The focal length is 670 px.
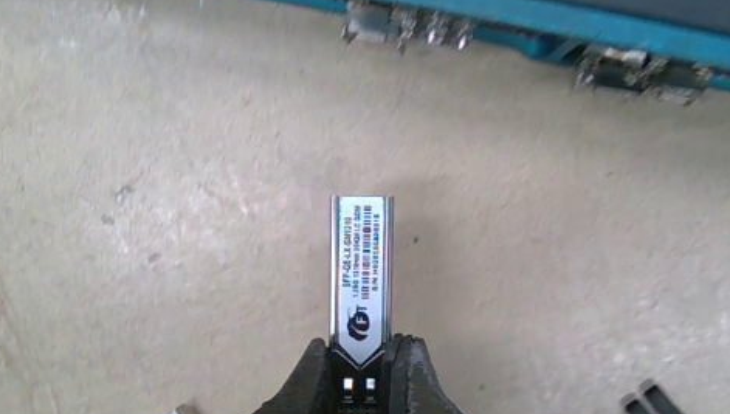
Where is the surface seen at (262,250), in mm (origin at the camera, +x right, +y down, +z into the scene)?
(-26, 11, 175)

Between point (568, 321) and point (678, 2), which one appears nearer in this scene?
point (678, 2)

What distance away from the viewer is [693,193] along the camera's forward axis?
0.161 meters

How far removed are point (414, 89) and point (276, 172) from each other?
0.134ft

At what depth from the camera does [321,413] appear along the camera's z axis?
0.104m

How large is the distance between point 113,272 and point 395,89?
89 millimetres

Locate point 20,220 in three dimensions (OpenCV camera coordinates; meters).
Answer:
(-0.091, 0.004, 0.182)

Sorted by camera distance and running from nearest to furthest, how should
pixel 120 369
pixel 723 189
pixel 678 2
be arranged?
pixel 678 2, pixel 723 189, pixel 120 369

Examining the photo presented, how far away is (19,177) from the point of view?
0.595 feet

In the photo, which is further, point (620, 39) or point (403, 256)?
point (403, 256)

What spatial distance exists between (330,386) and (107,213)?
94 millimetres

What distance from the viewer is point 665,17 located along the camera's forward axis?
11.9 centimetres

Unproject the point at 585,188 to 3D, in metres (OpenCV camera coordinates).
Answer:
(0.056, -0.005, 0.164)

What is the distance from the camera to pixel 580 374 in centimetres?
16.8

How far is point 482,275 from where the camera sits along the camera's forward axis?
0.169 m

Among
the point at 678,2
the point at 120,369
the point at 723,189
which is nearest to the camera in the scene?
the point at 678,2

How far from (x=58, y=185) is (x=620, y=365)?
0.155 metres

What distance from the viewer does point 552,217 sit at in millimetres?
166

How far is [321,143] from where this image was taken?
0.171 metres

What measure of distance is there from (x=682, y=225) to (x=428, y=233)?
6.4 centimetres

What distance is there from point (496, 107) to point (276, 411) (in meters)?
0.097

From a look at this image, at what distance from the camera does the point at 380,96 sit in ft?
0.553

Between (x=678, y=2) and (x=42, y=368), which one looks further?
(x=42, y=368)
